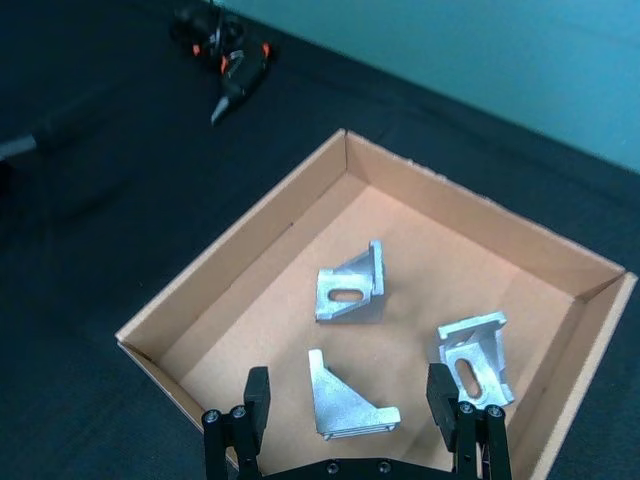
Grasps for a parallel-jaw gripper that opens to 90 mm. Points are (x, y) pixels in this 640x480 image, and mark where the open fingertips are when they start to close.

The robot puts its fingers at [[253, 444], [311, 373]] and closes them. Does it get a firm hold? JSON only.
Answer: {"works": false, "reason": "finger_hits_object"}

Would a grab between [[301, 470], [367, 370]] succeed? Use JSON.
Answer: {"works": true}

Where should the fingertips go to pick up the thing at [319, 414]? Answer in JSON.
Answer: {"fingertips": [[309, 457], [362, 382]]}

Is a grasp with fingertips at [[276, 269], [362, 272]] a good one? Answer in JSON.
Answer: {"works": false, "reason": "finger_hits_object"}

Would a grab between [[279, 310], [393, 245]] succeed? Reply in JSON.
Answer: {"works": true}

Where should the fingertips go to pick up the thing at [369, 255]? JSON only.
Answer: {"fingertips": [[351, 341], [353, 244]]}

